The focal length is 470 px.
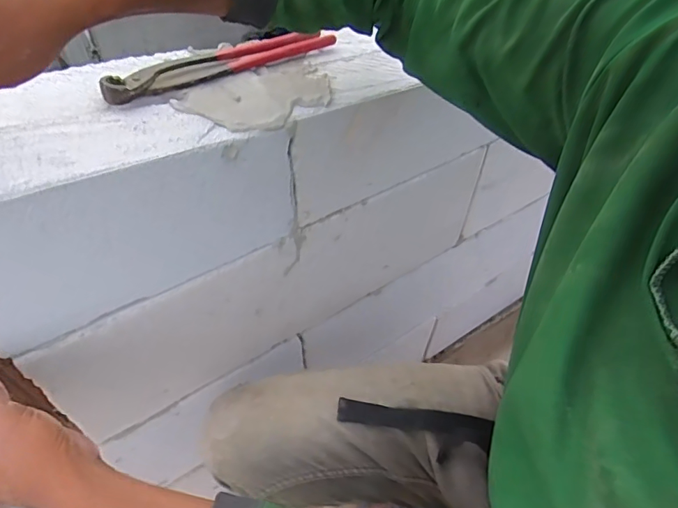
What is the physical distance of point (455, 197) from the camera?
68.0 cm

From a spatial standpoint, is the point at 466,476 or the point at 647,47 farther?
the point at 466,476

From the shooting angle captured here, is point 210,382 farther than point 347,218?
Yes

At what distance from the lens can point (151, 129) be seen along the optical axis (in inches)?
14.91

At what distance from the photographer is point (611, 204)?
236 millimetres

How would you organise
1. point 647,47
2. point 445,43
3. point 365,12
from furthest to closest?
point 365,12 → point 445,43 → point 647,47

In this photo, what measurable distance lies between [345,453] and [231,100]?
36.8 centimetres

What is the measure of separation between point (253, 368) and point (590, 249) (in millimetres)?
500

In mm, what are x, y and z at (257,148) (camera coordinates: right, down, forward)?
(-72, -93, 412)

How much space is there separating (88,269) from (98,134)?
111 millimetres

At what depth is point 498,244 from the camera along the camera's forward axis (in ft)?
2.89

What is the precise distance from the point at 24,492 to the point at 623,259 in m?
0.39

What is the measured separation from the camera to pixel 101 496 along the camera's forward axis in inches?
12.67

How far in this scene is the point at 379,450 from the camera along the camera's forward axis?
1.629 feet

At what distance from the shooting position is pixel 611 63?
24.6cm

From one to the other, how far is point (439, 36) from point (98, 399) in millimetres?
486

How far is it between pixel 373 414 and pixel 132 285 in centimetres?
28.0

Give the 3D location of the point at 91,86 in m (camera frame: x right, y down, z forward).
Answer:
(-0.217, -0.147, 0.407)

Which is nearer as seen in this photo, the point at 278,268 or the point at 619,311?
the point at 619,311

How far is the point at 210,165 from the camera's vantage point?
1.287 ft

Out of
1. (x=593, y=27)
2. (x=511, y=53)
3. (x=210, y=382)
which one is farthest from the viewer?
(x=210, y=382)

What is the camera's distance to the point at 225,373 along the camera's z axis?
609 mm

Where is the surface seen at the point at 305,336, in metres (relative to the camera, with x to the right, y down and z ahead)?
(-0.049, 0.121, 0.680)
